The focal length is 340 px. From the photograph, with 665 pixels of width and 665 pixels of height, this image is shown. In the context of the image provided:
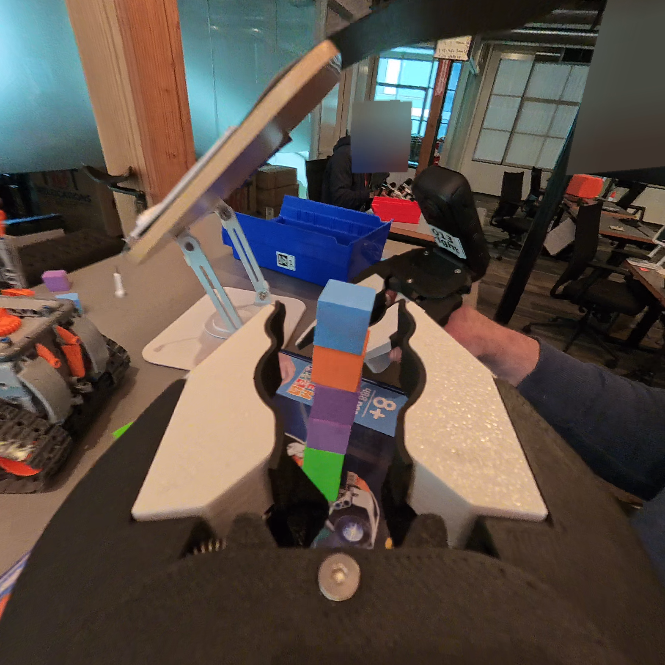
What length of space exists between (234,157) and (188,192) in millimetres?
43

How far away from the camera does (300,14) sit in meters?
3.626

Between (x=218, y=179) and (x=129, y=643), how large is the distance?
0.877ft

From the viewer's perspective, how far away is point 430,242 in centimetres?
204.4

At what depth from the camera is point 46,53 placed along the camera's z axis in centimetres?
178.6

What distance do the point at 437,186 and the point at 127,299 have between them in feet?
1.662

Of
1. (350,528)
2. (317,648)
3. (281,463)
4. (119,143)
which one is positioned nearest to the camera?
(317,648)

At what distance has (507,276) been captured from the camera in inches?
156.62

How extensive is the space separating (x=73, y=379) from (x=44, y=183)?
3668 mm

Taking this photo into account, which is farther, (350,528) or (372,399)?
(372,399)

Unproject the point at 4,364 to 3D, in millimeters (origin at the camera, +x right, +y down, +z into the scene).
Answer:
(-234, 23, 251)

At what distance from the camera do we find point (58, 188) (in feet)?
9.781

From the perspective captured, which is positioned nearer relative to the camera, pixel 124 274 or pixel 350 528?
pixel 350 528

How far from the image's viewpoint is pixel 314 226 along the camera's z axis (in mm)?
821

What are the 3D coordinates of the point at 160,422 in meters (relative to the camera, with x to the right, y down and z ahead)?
(-0.040, 0.021, 0.079)

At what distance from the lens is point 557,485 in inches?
2.49

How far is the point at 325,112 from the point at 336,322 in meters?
5.264

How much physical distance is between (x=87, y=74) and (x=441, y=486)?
1228 mm

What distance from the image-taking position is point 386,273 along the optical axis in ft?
1.056

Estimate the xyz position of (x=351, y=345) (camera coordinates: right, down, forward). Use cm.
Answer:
(1.0, 0.7, 16.4)

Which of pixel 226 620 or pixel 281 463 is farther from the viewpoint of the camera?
pixel 281 463

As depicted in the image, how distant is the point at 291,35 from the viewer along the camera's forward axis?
3586 millimetres

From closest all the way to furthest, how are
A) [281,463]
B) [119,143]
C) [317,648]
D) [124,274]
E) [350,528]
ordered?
[317,648]
[281,463]
[350,528]
[124,274]
[119,143]
